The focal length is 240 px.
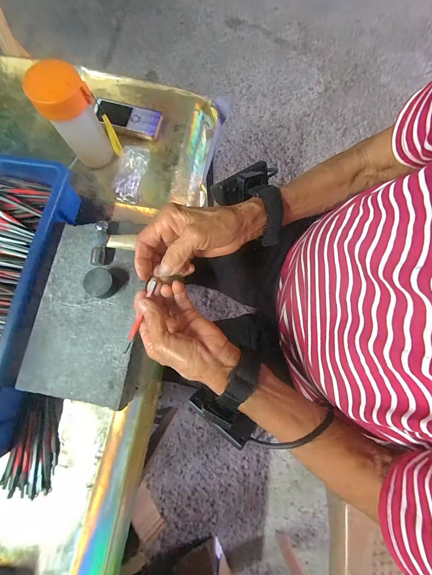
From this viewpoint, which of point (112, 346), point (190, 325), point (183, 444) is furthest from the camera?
point (183, 444)

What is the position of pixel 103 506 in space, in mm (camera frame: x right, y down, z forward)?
(-151, 294, 324)

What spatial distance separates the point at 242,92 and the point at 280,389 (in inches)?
53.98

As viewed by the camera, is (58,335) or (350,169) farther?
(58,335)

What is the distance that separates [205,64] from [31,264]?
135.7 cm

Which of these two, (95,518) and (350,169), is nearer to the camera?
(350,169)

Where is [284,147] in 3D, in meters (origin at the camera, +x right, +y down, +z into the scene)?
(0.307, -0.633, 1.085)

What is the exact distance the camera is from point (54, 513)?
0.32 meters

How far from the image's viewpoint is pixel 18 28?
38.42 inches

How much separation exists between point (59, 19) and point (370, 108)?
4.821 ft

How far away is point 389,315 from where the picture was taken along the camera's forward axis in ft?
0.62

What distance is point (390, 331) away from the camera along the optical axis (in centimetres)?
18.6

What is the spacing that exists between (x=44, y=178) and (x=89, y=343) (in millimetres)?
271

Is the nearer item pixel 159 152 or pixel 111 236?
pixel 111 236

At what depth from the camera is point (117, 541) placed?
1.094ft

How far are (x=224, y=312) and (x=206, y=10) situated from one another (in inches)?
62.18

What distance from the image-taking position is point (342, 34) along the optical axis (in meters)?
1.23

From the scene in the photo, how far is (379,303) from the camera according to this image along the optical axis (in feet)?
0.66

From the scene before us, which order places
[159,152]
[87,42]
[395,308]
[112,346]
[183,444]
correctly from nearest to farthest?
[395,308] → [112,346] → [159,152] → [183,444] → [87,42]

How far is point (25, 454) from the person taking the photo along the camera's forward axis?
0.32m

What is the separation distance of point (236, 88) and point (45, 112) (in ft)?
3.80

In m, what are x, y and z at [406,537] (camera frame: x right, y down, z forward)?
(0.138, 0.182, 0.175)

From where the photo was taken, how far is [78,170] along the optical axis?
429 mm
